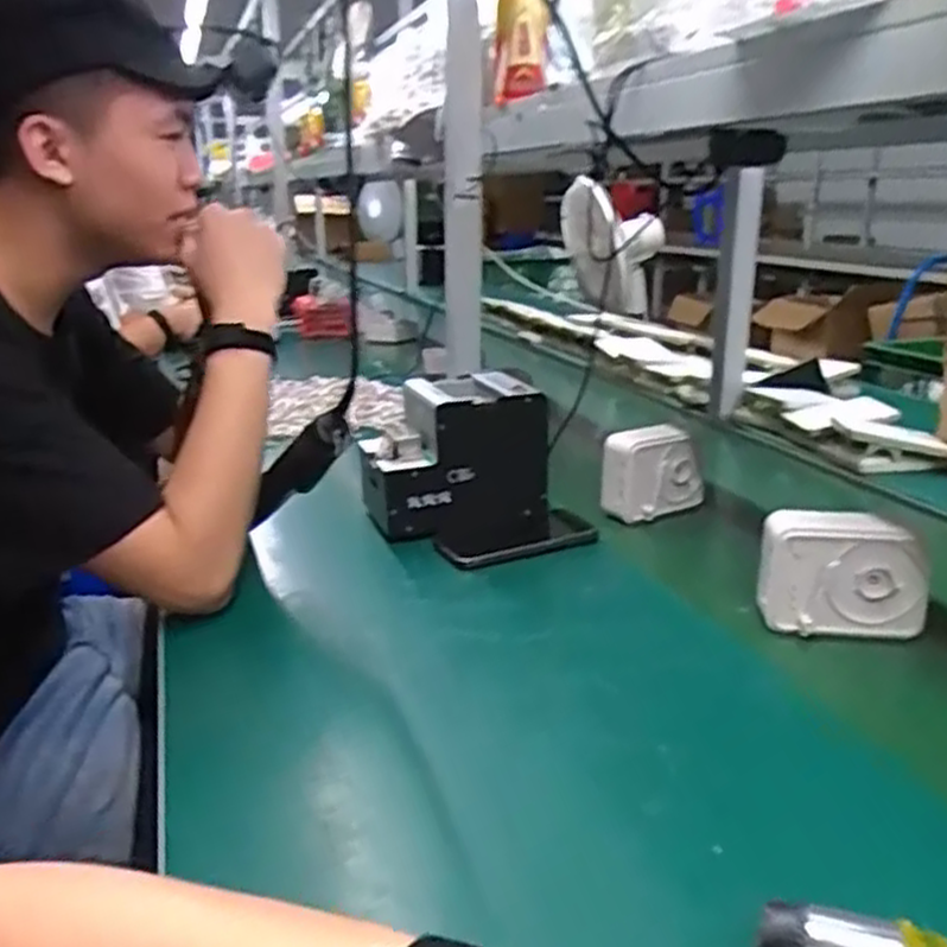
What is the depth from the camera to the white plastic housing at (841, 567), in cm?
73.9
